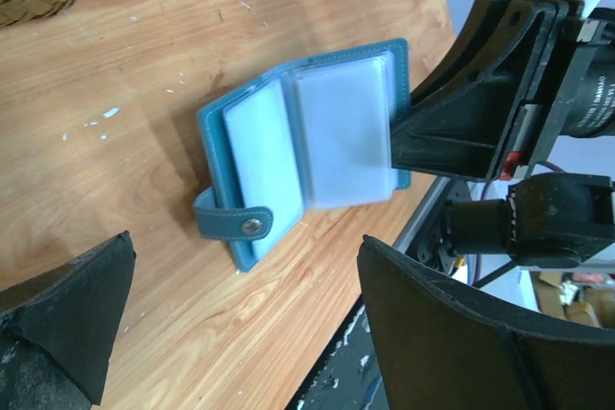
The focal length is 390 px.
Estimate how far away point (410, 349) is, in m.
0.102
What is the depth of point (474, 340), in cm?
7.4
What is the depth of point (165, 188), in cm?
20.6
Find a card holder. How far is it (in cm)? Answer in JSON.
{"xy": [297, 129], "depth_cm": 24.7}
